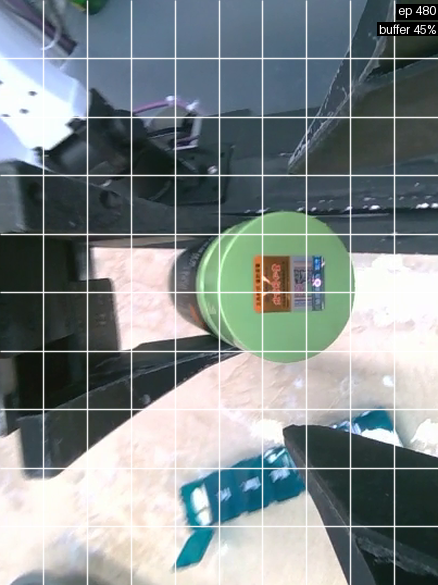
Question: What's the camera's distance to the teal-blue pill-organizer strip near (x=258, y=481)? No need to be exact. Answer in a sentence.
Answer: The teal-blue pill-organizer strip near (x=258, y=481) has a depth from the camera of 0.35 m.

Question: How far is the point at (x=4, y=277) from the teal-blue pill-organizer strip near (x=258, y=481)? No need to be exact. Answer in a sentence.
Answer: Between the point at (x=4, y=277) and the teal-blue pill-organizer strip near (x=258, y=481), the distance is 0.29 m.

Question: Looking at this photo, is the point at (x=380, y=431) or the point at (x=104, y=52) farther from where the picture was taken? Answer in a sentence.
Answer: Looking at the point at (x=380, y=431) and the point at (x=104, y=52), the one further back is the point at (x=104, y=52).

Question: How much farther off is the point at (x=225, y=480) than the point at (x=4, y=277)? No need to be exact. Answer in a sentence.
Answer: The depth gap between the point at (x=4, y=277) and the farther point at (x=225, y=480) is 0.23 m.

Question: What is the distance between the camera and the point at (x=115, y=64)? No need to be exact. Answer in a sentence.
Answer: From the viewpoint of this photo, the point at (x=115, y=64) is 0.62 m away.

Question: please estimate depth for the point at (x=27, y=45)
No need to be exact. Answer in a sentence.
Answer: Relative to the camera, the point at (x=27, y=45) sits at a depth of 0.34 m.

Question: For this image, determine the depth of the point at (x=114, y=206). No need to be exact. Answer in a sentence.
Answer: The point at (x=114, y=206) lies at roughly 0.16 m from the camera.

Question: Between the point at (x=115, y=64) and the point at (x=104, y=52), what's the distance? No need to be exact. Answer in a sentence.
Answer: distance from the point at (x=115, y=64) to the point at (x=104, y=52) is roughly 0.04 m

